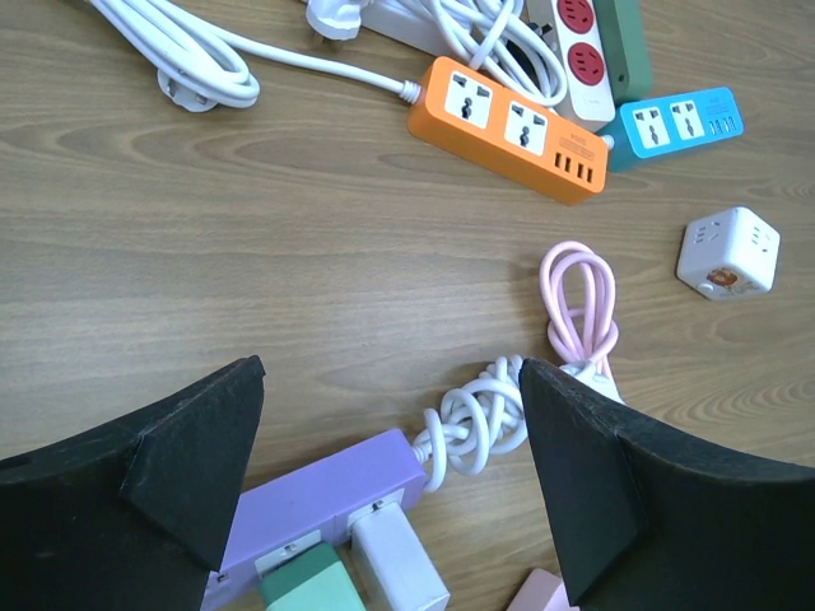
**How far does the white adapter seen at (729, 257) sit to either side of the jaws? Use metres. Tell me briefly.**
0.267 m right.

**How far must I translate sideways so my jaws align with the plug seen at (652, 127)? Use metres. Tell me briefly.**
Around 0.213 m right.

**Still short of the white adapter seen at (729, 257) after the jaws advance 0.11 m straight ahead? True or false?**
True

**how far ahead of the gripper tips is the plug seen at (652, 127) along its axis
Use metres. Tell me briefly.**
The plug seen at (652, 127): 0.305 m.

